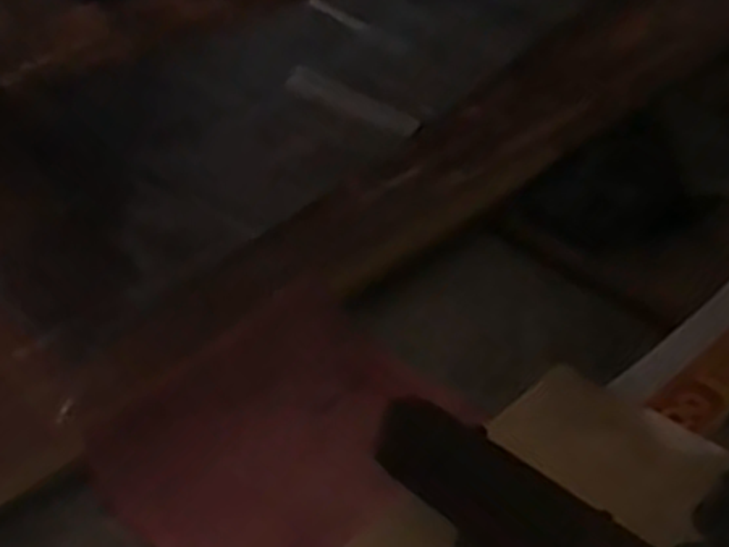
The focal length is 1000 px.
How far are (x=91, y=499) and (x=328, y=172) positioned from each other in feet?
0.941

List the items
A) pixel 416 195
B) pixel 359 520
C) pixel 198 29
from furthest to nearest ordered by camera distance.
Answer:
1. pixel 198 29
2. pixel 416 195
3. pixel 359 520

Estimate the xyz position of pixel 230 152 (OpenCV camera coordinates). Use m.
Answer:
(-0.091, -0.080, 0.674)

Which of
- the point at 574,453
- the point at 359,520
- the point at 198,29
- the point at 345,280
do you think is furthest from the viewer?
the point at 198,29

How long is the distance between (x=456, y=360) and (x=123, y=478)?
20.0cm

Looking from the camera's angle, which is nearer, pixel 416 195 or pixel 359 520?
pixel 359 520

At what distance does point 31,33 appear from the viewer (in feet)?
2.515

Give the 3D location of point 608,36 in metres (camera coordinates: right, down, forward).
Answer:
(0.174, -0.178, 0.857)

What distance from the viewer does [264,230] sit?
61.4cm

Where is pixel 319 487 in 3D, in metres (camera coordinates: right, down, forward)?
(-0.023, 0.103, 0.487)

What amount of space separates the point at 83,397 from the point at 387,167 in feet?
0.892

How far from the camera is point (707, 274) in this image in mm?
648

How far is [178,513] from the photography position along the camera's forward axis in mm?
456

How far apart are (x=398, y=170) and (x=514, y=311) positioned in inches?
4.95

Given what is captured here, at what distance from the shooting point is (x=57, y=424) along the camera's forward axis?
46.9 centimetres

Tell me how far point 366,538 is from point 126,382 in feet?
0.461

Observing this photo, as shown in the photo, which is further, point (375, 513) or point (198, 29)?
point (198, 29)

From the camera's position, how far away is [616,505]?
1.708 feet

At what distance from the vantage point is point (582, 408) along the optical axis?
557mm

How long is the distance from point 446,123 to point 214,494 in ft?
1.125

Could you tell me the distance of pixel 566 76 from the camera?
79.4 centimetres

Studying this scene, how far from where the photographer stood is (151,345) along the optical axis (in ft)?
1.702
